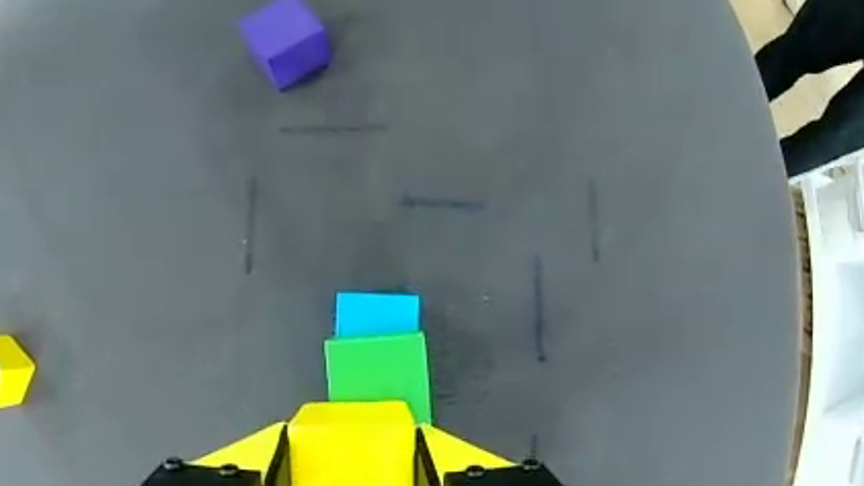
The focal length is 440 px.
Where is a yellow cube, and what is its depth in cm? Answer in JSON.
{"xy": [1, 378], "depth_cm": 15.7}
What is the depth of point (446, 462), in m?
0.083
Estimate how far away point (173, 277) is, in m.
0.190
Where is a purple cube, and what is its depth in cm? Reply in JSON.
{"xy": [284, 35], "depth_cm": 17.2}
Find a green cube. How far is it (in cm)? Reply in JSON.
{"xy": [380, 368], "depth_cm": 12.7}
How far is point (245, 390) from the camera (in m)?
0.184
